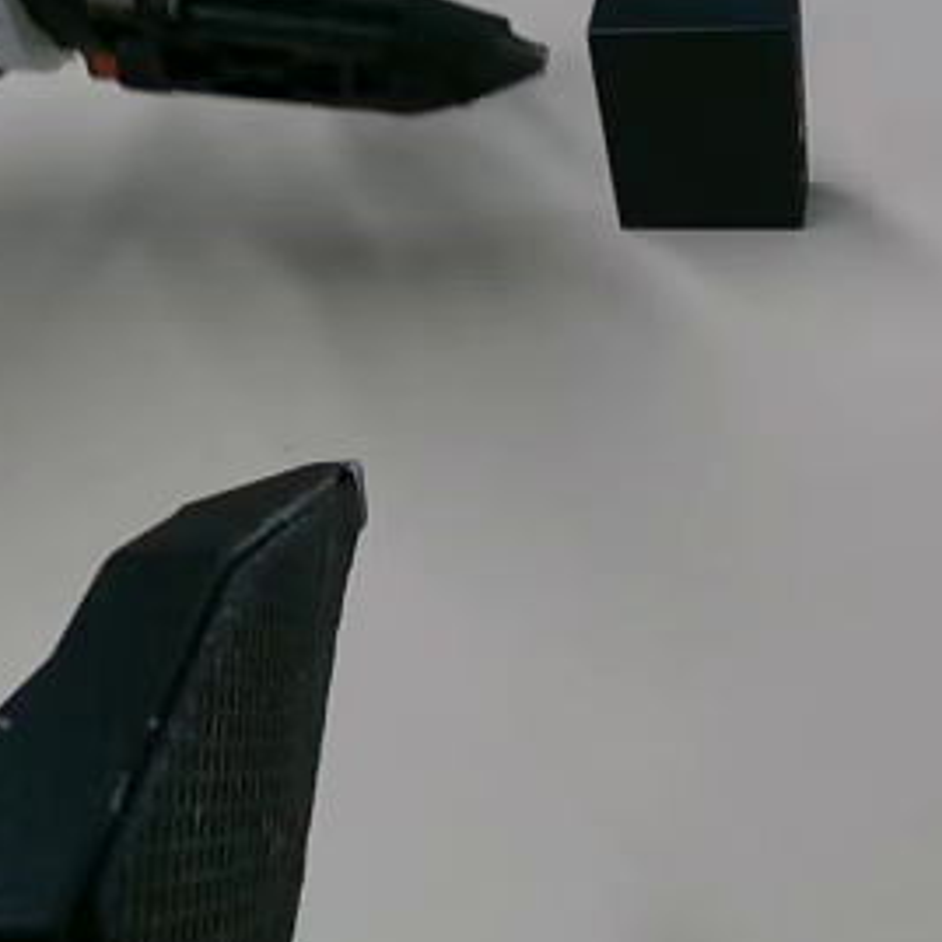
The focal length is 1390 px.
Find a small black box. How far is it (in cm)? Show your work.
Position in the image: (698, 64)
Endpoints: (599, 111), (799, 102)
Apparent span = √((799 − 599)² + (111 − 102)²) = 200 px
True span ≈ 4.4 cm
Distance from the camera = focal length × true span / apparent span = 1390 × 4.4 / 200 = 30.6 cm
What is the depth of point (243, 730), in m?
0.073
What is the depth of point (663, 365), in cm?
28.6
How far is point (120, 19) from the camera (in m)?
0.277
